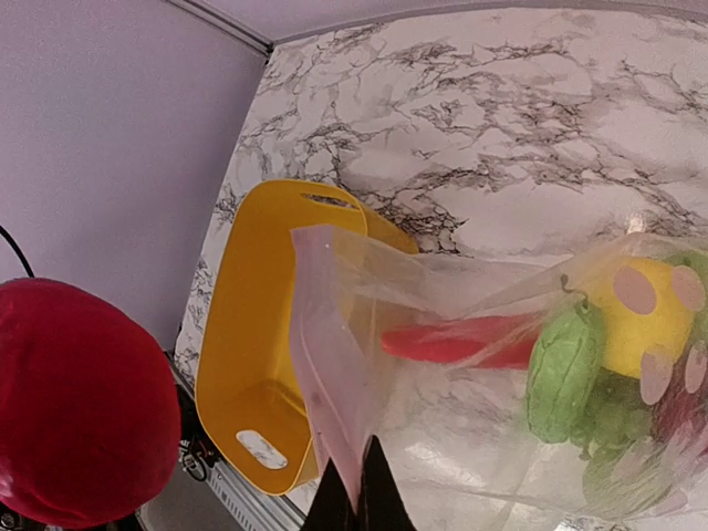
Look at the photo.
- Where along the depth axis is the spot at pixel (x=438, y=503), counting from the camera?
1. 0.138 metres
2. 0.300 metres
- 2
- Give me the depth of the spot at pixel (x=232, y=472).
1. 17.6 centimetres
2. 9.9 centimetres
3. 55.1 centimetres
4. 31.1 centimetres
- 3
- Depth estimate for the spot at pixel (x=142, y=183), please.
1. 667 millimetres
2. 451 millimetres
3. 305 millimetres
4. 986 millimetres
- 1
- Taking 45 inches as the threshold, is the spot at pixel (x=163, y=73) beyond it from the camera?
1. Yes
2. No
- 2
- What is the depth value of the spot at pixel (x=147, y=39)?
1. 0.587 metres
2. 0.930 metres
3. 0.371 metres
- 1
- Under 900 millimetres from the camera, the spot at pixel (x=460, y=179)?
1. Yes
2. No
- 1
